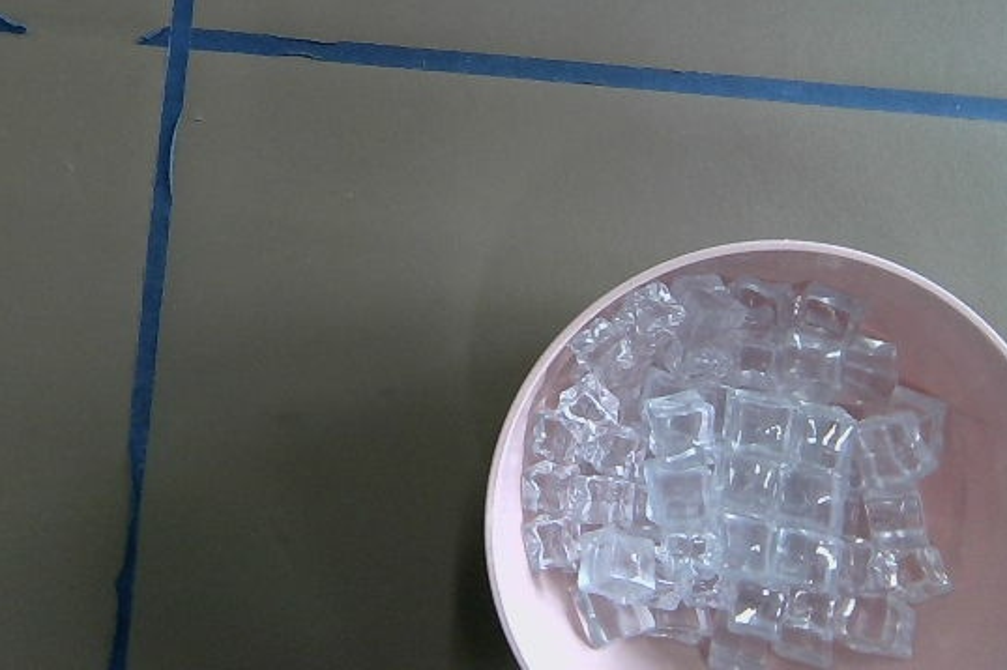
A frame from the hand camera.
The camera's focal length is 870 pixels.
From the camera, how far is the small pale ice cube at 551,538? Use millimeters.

Maybe 348 mm.

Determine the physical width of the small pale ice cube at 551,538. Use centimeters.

My estimate is 2.1 cm.

